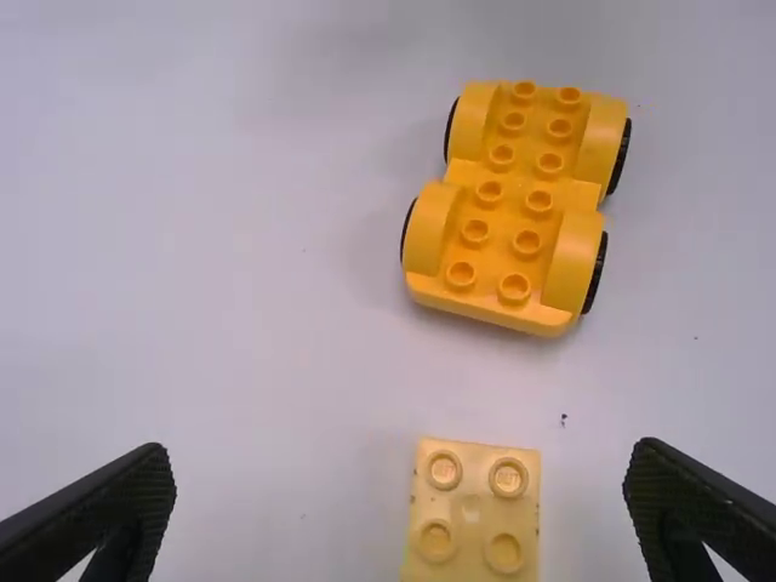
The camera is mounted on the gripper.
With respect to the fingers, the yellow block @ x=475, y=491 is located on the right.
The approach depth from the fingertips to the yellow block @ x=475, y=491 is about 14 mm.
